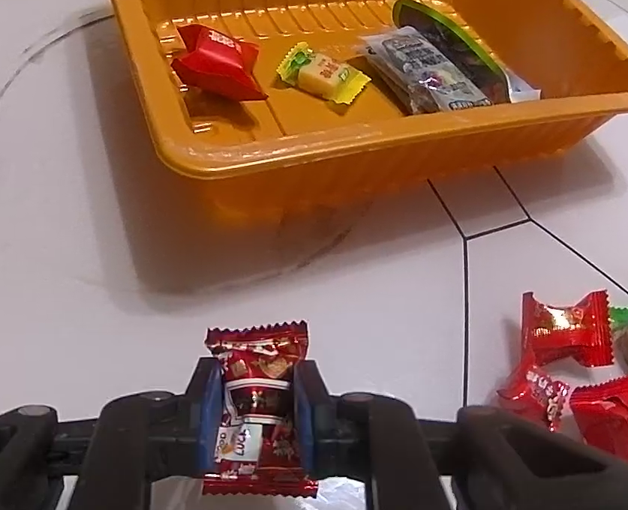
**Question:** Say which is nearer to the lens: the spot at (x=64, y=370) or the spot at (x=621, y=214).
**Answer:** the spot at (x=64, y=370)

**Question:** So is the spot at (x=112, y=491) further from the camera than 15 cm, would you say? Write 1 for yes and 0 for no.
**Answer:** 0

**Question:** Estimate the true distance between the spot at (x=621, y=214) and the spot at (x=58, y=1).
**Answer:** 38.5 cm

